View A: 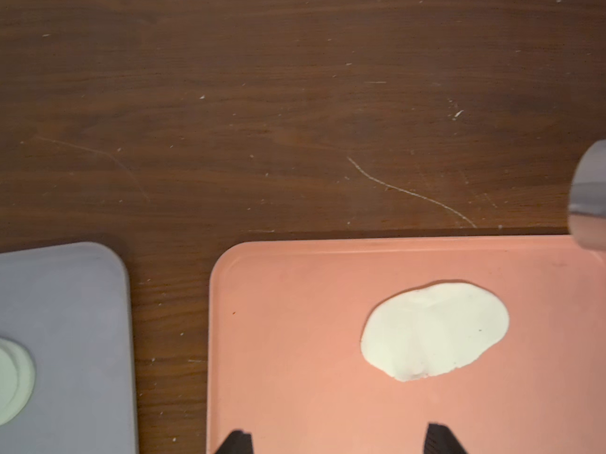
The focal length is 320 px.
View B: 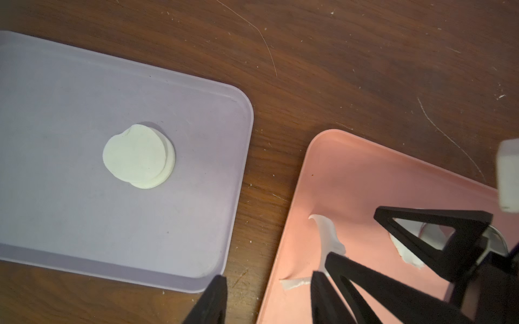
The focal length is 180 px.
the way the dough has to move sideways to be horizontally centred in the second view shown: right.
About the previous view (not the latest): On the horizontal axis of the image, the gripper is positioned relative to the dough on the left.
